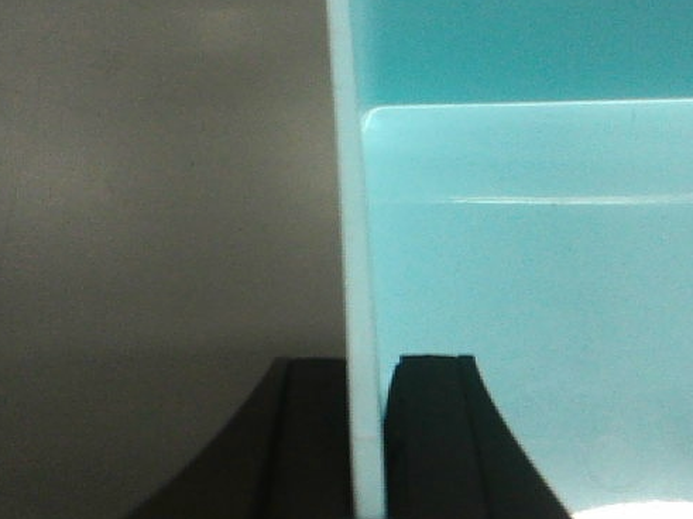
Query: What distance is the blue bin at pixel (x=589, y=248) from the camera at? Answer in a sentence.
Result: It's about 8.3 in away.
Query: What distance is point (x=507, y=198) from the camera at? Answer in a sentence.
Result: It's about 8.6 in away.
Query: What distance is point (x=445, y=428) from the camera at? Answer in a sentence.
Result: It's about 3.6 in away.
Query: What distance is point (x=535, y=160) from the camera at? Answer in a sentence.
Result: It's about 8.6 in away.
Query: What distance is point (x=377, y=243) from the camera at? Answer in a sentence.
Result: It's about 8.7 in away.
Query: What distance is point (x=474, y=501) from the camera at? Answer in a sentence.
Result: It's about 3.1 in away.
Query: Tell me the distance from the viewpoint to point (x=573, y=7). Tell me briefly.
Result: 7.9 in from the camera.
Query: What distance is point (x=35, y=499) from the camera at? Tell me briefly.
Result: 46.5 in or so.
